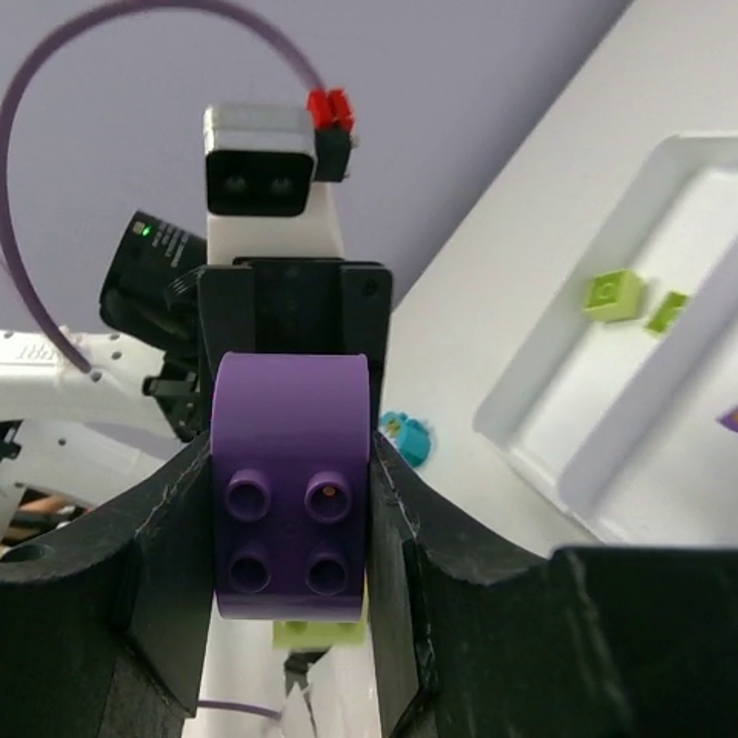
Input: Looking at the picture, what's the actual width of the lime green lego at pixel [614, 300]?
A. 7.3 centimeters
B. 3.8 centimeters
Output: B. 3.8 centimeters
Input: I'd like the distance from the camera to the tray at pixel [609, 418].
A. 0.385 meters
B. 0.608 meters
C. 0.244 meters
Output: A. 0.385 meters
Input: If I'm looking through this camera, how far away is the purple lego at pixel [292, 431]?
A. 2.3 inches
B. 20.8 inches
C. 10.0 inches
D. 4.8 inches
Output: D. 4.8 inches
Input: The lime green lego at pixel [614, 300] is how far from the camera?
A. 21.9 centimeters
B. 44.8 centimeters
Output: B. 44.8 centimeters
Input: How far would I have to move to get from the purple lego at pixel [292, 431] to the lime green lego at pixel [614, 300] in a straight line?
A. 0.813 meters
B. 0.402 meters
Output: B. 0.402 meters
